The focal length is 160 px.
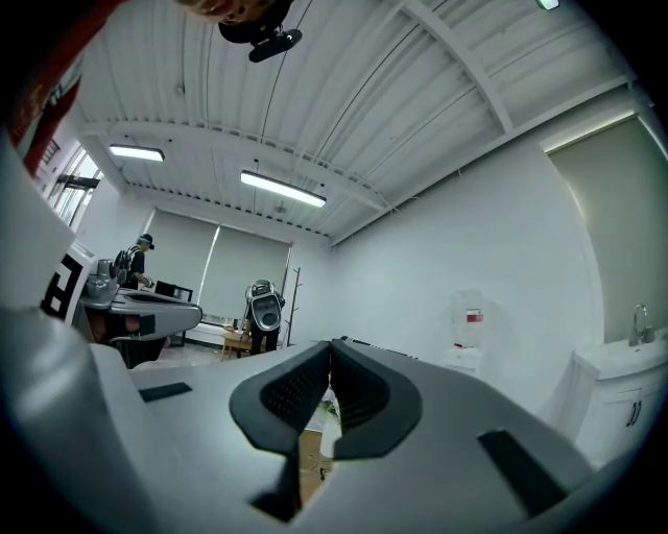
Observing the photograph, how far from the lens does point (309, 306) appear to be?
3.48 m

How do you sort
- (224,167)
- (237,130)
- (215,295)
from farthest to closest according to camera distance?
(215,295), (224,167), (237,130)

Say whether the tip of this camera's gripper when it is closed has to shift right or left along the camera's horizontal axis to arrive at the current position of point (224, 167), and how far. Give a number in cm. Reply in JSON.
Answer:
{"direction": "left", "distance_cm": 166.2}

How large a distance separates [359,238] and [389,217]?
82.9 cm

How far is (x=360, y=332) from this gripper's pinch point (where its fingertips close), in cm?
261.2

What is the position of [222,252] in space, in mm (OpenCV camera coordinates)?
(-2390, -224, 2983)

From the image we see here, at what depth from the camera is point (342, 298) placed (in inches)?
124.46

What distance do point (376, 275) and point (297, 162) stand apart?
78.10 inches

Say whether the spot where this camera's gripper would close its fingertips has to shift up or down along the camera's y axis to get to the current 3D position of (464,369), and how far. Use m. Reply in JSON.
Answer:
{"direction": "down", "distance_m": 0.715}

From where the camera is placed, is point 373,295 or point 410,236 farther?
point 373,295

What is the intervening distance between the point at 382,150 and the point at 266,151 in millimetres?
1392

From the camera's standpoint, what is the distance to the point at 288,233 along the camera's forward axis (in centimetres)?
358.3

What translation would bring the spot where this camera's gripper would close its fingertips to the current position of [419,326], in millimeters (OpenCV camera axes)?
(982, 677, 1497)

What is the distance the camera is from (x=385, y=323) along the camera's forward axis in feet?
6.73

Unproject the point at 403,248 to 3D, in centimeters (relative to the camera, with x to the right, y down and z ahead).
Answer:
(97.7, -20.5, 210.1)

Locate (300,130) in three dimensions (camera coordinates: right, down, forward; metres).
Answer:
(-0.378, -1.485, 1.438)

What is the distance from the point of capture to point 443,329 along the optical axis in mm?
1349

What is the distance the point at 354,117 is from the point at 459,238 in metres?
1.67

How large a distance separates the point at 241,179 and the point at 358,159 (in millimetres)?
1512

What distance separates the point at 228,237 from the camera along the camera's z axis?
10.097 feet

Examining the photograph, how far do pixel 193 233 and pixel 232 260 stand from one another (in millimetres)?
1088

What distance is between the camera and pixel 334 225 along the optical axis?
3477mm

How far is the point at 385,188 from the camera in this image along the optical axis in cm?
220.0

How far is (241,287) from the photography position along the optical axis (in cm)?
306.5

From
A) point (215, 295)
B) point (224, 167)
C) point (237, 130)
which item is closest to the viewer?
point (237, 130)

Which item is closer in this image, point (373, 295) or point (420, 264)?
point (420, 264)

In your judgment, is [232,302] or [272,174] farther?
[232,302]
